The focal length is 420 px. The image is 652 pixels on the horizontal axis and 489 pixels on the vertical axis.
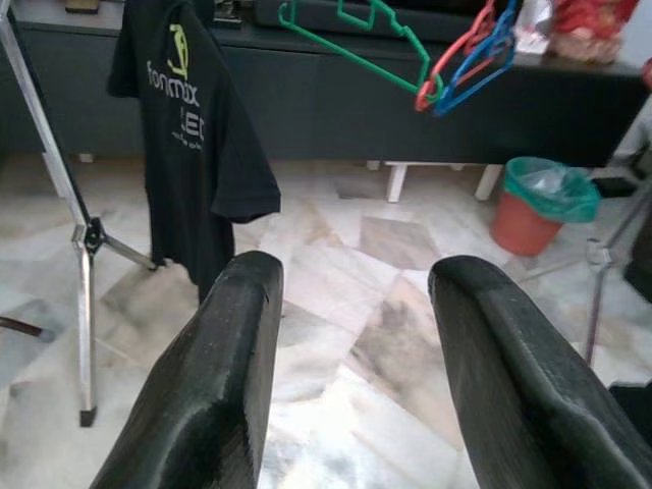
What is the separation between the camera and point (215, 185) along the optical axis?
63.8 cm

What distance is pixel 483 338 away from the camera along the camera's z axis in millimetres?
70

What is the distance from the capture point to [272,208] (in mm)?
619

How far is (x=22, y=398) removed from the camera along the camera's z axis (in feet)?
2.78

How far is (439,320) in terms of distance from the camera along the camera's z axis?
9.8 cm

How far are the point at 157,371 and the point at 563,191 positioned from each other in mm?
1581

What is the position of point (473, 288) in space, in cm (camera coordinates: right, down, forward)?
(2.7, 0.9, 7.8)

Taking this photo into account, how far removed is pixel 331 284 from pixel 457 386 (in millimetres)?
1140

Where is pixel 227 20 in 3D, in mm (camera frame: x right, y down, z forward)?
(-292, -626, 1149)

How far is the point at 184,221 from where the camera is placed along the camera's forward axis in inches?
30.08

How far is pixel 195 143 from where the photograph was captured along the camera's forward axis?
0.64 meters

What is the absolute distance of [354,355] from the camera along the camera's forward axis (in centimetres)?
103.7

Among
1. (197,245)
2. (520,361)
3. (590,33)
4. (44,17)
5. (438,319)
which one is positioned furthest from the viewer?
(590,33)

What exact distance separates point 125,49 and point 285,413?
2.659ft

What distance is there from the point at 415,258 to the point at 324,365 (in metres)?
0.53

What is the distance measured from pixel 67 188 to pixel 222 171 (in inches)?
14.53

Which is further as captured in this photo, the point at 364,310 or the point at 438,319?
the point at 364,310

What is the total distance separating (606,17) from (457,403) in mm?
1772

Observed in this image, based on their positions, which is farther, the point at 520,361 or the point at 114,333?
the point at 114,333

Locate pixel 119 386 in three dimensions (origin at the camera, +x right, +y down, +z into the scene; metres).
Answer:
(-0.464, 0.314, 0.893)

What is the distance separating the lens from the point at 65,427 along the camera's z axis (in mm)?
818

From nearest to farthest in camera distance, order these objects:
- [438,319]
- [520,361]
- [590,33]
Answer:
[520,361], [438,319], [590,33]

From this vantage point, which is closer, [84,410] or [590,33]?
[84,410]
